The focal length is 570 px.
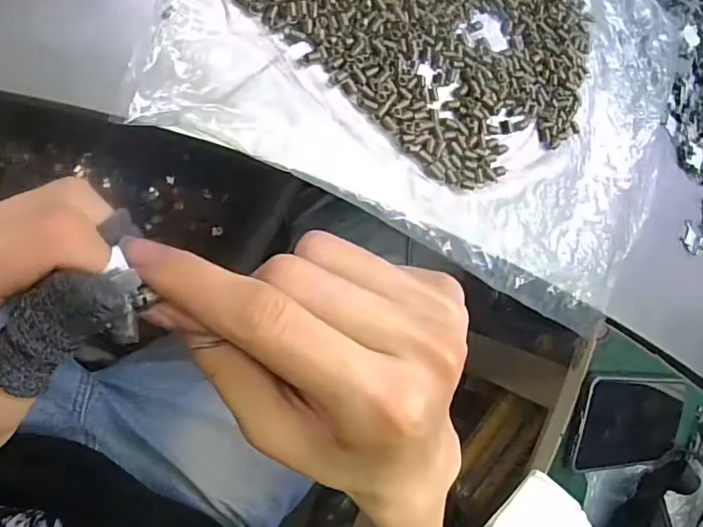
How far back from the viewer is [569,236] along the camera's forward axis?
374 millimetres

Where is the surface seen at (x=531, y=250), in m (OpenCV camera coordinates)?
(0.118, -0.013, 0.358)

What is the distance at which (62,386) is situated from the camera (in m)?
0.409

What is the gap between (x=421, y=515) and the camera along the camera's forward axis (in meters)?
0.240

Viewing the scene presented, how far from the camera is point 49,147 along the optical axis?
34.30 inches

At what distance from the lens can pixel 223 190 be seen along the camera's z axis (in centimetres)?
102.9

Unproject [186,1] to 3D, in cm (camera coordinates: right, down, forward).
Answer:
(-7.1, -13.6, 26.1)

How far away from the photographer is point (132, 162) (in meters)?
0.957

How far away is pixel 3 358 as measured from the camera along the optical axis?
0.469 feet

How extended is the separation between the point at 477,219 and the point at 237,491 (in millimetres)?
302

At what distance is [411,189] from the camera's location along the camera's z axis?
0.315 meters

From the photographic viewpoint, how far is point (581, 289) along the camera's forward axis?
384 millimetres

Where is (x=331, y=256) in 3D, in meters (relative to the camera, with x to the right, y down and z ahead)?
(-0.006, -0.002, 0.188)
